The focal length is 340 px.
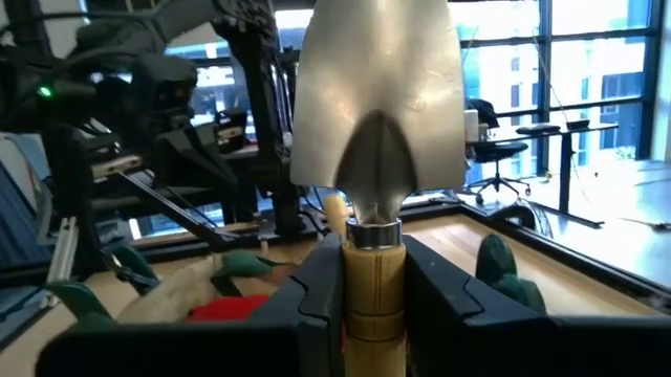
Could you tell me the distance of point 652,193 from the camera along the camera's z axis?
3.143 metres

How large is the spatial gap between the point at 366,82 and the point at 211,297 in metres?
0.189

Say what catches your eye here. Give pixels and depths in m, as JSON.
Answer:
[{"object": "trowel", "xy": [374, 136], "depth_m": 0.086}]

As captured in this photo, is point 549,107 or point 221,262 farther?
point 549,107

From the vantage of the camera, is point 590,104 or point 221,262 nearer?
point 221,262

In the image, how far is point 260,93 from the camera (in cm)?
59.1

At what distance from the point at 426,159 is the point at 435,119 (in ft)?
0.034

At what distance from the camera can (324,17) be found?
0.286ft

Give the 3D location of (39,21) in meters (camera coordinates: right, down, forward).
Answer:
(-0.473, -0.259, 0.524)

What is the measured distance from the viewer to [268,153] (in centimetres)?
62.0

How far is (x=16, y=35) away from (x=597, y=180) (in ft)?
14.796

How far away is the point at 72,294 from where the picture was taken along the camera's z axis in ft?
0.551

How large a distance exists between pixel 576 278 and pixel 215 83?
3.314 metres

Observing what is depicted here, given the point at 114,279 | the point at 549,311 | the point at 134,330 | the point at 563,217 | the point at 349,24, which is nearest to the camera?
the point at 134,330

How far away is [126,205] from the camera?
898 mm

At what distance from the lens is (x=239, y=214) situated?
3.464ft

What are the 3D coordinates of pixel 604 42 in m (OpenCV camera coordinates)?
(2.838, -1.574, 3.631)

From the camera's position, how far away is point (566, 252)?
0.474 m
